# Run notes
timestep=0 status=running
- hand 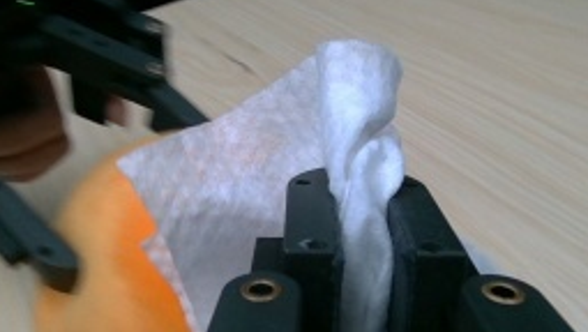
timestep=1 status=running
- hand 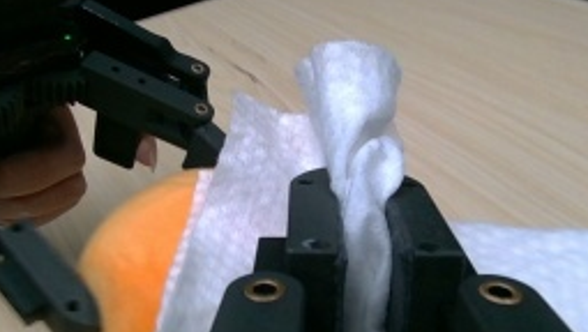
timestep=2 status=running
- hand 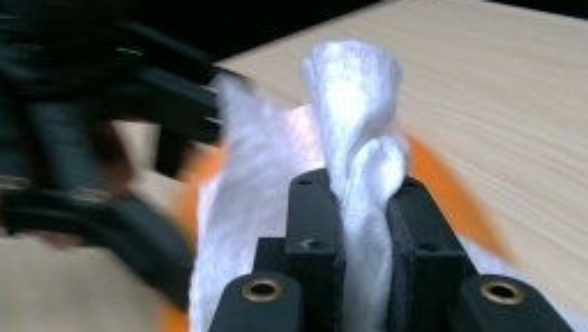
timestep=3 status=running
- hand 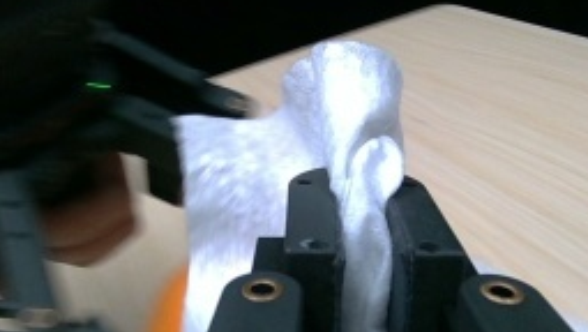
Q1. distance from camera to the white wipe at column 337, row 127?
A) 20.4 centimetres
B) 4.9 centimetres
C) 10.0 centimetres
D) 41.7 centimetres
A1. C)

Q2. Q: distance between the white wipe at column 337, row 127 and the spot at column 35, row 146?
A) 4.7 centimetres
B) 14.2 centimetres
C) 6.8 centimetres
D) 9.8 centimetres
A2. D)

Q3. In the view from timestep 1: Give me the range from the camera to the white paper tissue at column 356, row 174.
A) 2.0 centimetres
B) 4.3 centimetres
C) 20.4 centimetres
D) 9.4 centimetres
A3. D)

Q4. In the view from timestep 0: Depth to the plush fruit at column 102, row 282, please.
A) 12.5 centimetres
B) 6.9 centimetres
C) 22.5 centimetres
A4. A)

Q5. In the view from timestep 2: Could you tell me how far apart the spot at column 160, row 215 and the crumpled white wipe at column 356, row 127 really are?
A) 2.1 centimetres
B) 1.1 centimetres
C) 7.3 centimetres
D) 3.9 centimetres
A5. C)

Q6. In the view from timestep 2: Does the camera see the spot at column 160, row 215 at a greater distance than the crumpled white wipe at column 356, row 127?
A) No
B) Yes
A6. B)

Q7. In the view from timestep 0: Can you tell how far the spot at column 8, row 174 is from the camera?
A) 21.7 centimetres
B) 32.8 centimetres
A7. A)

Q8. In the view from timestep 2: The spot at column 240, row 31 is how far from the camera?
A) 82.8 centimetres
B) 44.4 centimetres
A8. A)

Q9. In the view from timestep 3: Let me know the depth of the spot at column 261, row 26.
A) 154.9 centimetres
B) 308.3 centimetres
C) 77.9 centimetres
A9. C)

